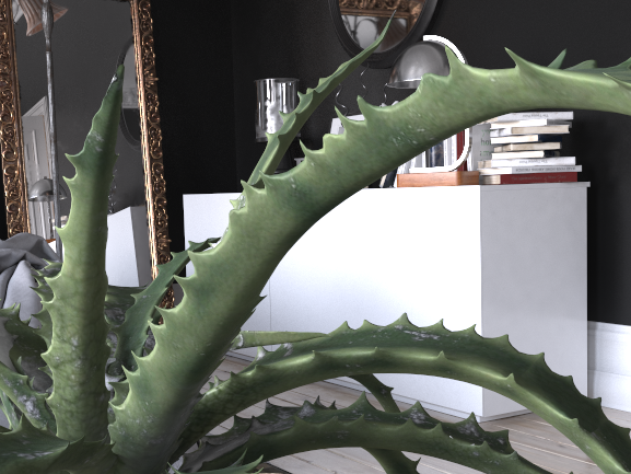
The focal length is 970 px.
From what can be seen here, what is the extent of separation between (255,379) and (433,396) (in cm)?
356

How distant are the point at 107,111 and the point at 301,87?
17.8ft

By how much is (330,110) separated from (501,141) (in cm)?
176

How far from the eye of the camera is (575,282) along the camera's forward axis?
12.5 ft

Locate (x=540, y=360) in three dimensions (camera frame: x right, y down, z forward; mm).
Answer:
(66, 37, 291)

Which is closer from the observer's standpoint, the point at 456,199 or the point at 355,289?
the point at 456,199

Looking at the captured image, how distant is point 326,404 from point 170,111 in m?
2.68

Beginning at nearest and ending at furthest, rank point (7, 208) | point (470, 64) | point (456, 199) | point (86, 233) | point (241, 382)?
point (86, 233)
point (241, 382)
point (456, 199)
point (470, 64)
point (7, 208)

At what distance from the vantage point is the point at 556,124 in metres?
3.79

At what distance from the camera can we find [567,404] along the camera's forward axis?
28cm

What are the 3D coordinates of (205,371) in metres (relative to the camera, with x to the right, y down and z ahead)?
(-0.03, 0.04, 0.27)

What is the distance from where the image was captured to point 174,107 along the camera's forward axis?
6.05m

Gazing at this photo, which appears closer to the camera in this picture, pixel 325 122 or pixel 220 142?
pixel 325 122

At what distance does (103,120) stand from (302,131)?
5.42 metres

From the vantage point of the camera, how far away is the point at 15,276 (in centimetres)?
288

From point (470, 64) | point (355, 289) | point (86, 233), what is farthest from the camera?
point (470, 64)

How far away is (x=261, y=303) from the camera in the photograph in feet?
15.9

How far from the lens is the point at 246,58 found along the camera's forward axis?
612cm

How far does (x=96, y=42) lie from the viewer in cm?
569

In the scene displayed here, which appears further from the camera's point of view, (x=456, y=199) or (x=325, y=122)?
(x=325, y=122)

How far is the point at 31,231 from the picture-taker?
5394 mm

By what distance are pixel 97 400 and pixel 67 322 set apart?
0.10ft

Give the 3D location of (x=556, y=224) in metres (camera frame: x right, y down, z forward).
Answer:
(0.90, -0.04, 3.74)
